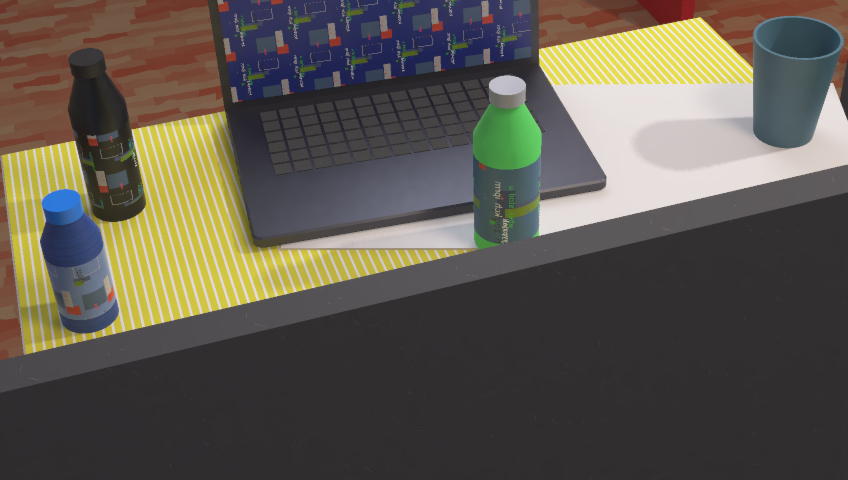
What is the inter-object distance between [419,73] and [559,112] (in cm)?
15.4

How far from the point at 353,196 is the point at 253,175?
0.337 feet

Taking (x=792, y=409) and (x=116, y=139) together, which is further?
(x=116, y=139)

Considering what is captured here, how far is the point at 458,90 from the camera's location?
133.4 centimetres

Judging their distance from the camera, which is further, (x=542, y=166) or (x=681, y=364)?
(x=542, y=166)

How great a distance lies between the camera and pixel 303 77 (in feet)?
4.33

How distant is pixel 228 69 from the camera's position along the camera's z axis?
4.256ft

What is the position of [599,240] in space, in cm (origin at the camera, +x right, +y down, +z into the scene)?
(8.1, 0.0, 60.2)

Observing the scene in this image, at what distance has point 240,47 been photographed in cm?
128.8

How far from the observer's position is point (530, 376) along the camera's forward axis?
0.63 meters

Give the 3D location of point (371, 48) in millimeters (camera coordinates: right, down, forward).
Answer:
(-53, -193, 1321)

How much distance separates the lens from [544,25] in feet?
10.34

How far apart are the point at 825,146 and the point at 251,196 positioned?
547mm

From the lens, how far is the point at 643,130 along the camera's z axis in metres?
1.29

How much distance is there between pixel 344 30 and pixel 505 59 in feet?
0.57

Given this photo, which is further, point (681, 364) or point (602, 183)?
point (602, 183)

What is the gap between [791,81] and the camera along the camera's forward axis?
1201 mm
